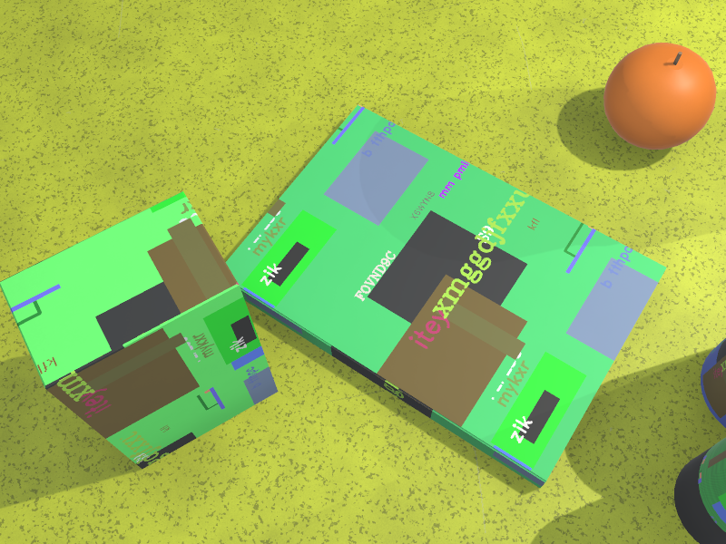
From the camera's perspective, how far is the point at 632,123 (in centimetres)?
53.9

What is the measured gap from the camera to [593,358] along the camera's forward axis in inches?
19.21

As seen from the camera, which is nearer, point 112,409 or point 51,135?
point 112,409

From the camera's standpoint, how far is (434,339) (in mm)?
495

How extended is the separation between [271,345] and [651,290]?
0.248 m

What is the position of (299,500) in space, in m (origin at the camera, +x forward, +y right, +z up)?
(0.470, -0.038, -0.136)

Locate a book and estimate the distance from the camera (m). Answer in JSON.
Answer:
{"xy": [447, 288], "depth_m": 0.511}

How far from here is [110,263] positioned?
0.365 metres

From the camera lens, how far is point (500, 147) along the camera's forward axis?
58.1cm

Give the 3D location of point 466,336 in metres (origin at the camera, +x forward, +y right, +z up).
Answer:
(0.496, 0.065, -0.041)

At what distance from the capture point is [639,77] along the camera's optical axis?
20.83 inches

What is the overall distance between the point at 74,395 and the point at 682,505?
1.109 ft

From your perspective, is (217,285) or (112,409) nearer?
(217,285)

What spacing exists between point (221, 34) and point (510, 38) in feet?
0.758

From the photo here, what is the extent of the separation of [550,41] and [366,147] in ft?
0.608

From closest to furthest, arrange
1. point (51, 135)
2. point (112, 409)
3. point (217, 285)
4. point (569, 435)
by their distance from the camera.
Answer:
point (217, 285), point (112, 409), point (569, 435), point (51, 135)

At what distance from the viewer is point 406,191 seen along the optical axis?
0.545 metres

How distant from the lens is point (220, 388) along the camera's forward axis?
44.4 centimetres
